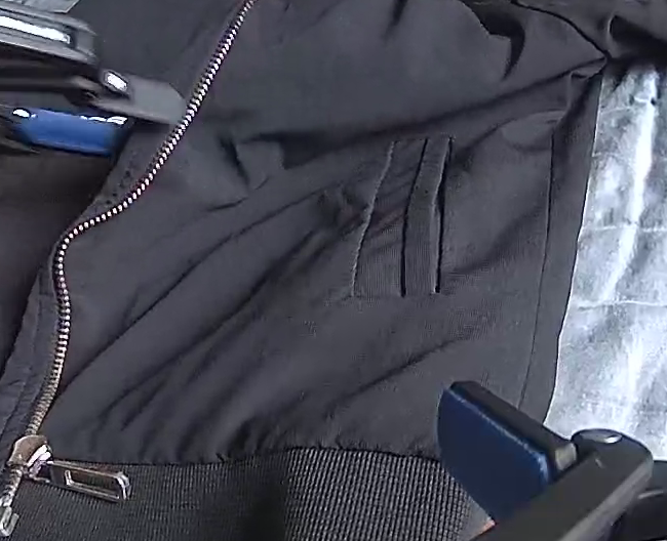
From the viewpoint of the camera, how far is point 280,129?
1.164ft

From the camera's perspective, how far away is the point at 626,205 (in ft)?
1.103

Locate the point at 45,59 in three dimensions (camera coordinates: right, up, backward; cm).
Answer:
(-10.0, 7.4, -24.8)

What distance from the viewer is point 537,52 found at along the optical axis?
14.80 inches

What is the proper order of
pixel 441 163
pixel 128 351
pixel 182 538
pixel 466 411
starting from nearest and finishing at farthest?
1. pixel 466 411
2. pixel 182 538
3. pixel 128 351
4. pixel 441 163

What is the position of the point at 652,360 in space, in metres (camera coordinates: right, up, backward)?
(0.119, -0.034, -0.266)

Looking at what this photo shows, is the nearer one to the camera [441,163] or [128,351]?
[128,351]

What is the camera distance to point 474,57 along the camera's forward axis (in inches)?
14.43

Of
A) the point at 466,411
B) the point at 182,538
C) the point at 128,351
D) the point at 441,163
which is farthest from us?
the point at 441,163

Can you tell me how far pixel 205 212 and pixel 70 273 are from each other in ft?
0.229

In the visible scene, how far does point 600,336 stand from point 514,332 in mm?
41

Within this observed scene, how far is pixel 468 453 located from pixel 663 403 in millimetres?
158

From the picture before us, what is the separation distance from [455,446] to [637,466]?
0.157 ft

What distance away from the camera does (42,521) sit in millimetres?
247

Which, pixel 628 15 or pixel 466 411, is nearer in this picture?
pixel 466 411

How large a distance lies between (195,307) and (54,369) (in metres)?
0.063

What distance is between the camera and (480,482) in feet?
0.398

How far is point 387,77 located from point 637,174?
13.1cm

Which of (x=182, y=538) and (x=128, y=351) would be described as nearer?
(x=182, y=538)

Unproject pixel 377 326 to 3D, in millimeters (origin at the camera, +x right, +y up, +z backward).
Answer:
(16, -20, -277)

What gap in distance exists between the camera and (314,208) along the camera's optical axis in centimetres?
34.5

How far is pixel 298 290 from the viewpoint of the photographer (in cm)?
30.3

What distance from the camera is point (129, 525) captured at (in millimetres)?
242
